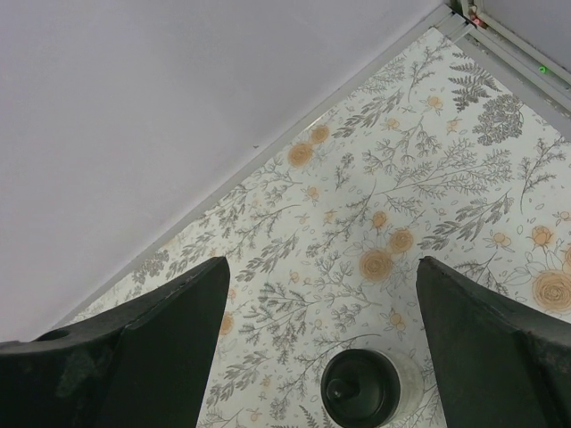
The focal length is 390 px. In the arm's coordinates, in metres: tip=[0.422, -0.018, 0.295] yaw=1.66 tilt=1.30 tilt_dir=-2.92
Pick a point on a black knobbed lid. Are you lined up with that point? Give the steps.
Black knobbed lid: pixel (359, 387)
Spot straight below the gripper: (451, 334)
Error right in the image ≈ -0.056 m
Error up in the image ≈ -0.047 m
Image right, in the arm's axes = (cos(yaw), sin(yaw)) = (cos(1.66), sin(1.66)) = (-0.089, 0.996)
Image up, in the arm's axes = (-sin(yaw), cos(yaw)) = (-0.996, -0.089)
Move = error right × image right + error up × image up = -0.056 × (-0.089, 0.996) + (-0.047) × (-0.996, -0.089) = (0.052, -0.052) m
Target = tip + move = (0.422, -0.018) + (0.052, -0.052) = (0.474, -0.070) m
Distance to move = √(0.052² + (-0.052)²) = 0.074 m
Lined up (within 0.02 m)? 0.074 ≥ 0.02, so no
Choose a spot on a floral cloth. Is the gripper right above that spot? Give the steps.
Floral cloth: pixel (431, 171)
Spot straight below the gripper: (451, 334)
Error right in the image ≈ 0.002 m
Error up in the image ≈ 0.186 m
Image right, in the arm's axes = (cos(yaw), sin(yaw)) = (cos(1.66), sin(1.66)) = (-0.089, 0.996)
Image up, in the arm's axes = (-sin(yaw), cos(yaw)) = (-0.996, -0.089)
Move = error right × image right + error up × image up = 0.002 × (-0.089, 0.996) + 0.186 × (-0.996, -0.089) = (-0.185, -0.015) m
Target = tip + move = (0.422, -0.018) + (-0.185, -0.015) = (0.237, -0.033) m
Distance to move = √((-0.185)² + (-0.015)²) = 0.186 m
Lined up (within 0.02 m)? 0.186 ≥ 0.02, so no
